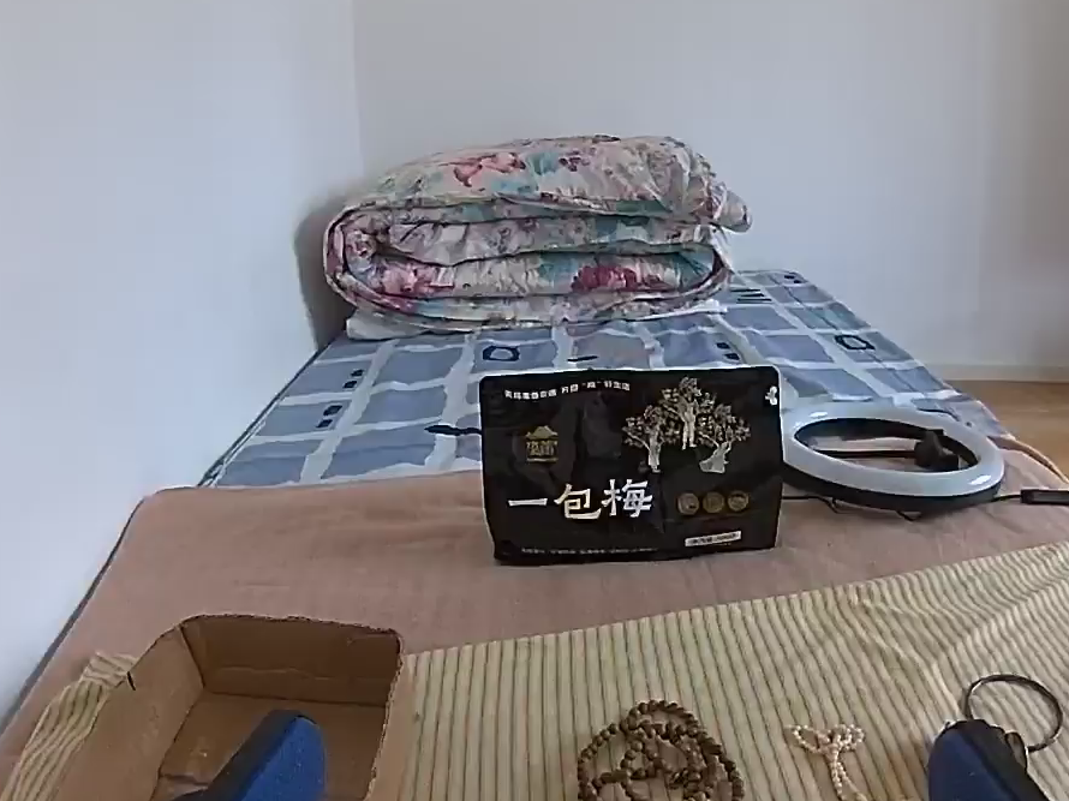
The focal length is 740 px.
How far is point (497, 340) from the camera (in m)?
1.21
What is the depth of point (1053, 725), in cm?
40.9
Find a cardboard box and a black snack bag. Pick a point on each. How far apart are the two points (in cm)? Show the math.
Cardboard box: pixel (205, 683), depth ≈ 43.8 cm
Black snack bag: pixel (599, 466), depth ≈ 57.9 cm
Difference in the image plane ≈ 30.6 cm
Depth difference = 57.9 - 43.8 = 14.1 cm
Total distance = √(difference in the image plane² + depth difference²) = √(30.6² + 14.1²) = 33.7 cm
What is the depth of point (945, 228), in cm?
173.6
